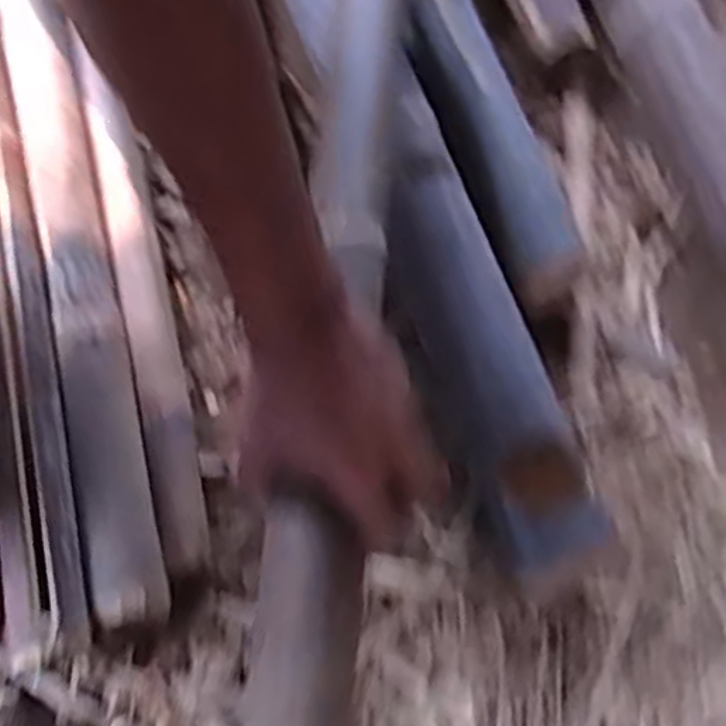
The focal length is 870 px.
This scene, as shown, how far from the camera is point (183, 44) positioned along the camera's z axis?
33.8 centimetres

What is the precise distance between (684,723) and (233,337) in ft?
1.36

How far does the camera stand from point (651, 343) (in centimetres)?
72.4

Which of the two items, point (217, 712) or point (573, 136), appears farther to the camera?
point (573, 136)

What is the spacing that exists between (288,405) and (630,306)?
1.327 ft

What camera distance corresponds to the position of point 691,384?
709 millimetres

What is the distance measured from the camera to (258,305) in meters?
0.40

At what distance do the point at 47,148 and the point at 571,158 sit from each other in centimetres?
44.0

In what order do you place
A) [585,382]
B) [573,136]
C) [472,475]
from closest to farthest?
[472,475]
[585,382]
[573,136]

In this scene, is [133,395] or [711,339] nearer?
[133,395]

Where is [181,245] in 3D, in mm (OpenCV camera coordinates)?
(-153, -95, 708)

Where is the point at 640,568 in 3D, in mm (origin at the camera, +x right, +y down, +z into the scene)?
(189, 146, 643)

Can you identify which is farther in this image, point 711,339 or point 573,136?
point 573,136

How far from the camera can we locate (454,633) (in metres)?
0.61

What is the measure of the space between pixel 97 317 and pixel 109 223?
87mm

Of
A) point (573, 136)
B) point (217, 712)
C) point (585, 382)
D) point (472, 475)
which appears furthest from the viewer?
point (573, 136)

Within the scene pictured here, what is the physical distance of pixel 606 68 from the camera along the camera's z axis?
804 mm

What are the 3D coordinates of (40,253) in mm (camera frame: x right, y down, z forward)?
(-244, -82, 631)

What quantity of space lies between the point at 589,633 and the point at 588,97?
17.89 inches

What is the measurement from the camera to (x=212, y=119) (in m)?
0.35

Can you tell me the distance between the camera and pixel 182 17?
33.3 centimetres

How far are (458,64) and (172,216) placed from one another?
0.870 feet

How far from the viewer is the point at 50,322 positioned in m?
0.61
